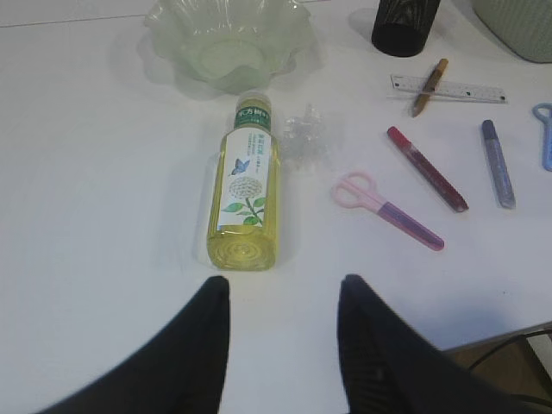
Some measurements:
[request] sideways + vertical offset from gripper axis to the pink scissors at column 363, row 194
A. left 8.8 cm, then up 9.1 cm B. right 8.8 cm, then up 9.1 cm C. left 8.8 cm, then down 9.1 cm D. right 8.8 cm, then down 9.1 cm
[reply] D. right 8.8 cm, then down 9.1 cm
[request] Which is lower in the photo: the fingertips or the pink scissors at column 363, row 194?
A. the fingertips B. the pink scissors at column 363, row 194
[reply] A. the fingertips
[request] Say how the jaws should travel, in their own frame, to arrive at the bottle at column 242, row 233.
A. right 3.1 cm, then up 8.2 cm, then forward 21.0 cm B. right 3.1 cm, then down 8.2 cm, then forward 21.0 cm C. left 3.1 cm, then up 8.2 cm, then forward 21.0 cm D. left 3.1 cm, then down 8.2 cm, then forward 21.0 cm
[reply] D. left 3.1 cm, then down 8.2 cm, then forward 21.0 cm
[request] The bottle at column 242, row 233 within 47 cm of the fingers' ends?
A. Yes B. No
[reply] A. Yes
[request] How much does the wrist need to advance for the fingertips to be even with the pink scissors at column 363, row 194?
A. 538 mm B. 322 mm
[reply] B. 322 mm
